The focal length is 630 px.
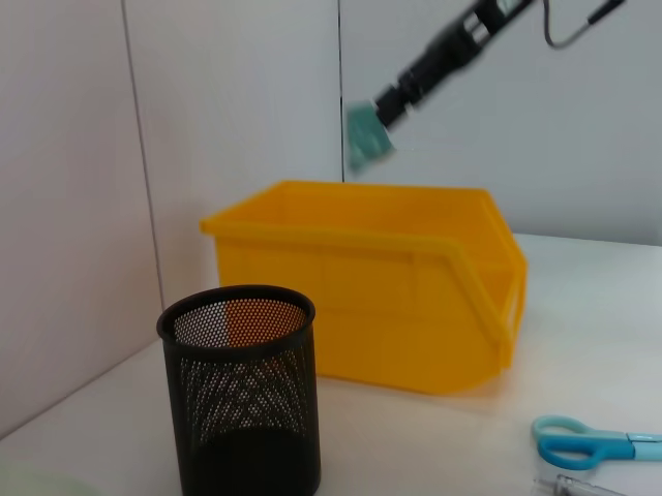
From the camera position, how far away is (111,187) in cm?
46.6

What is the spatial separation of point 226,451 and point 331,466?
0.081 metres

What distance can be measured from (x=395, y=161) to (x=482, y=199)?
36.8cm

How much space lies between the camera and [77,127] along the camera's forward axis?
0.430 meters

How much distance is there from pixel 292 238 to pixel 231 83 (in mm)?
236

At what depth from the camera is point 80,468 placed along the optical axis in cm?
37.6

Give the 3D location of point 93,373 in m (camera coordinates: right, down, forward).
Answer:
(-0.172, 0.092, 0.475)

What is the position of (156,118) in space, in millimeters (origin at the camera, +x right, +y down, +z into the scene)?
(-132, -105, 501)

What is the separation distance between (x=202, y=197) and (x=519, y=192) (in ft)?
1.411

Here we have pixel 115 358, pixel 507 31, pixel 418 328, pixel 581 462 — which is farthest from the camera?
pixel 507 31

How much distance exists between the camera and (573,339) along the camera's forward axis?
1.690ft

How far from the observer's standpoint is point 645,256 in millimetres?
696

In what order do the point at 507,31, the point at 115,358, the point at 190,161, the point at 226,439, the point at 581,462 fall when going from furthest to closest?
the point at 507,31 → the point at 190,161 → the point at 115,358 → the point at 581,462 → the point at 226,439

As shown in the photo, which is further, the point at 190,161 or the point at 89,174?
the point at 190,161

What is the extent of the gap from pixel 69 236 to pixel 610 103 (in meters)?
0.609

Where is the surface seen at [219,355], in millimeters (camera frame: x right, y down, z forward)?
(-49, 49, 294)

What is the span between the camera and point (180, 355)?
30.0 centimetres

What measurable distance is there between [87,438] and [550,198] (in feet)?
2.005

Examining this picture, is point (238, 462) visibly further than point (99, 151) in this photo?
No

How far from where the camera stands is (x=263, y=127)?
659 mm

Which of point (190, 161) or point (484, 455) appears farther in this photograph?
point (190, 161)

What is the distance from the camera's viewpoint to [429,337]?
418 mm

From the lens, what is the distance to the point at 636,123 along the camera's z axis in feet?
2.396
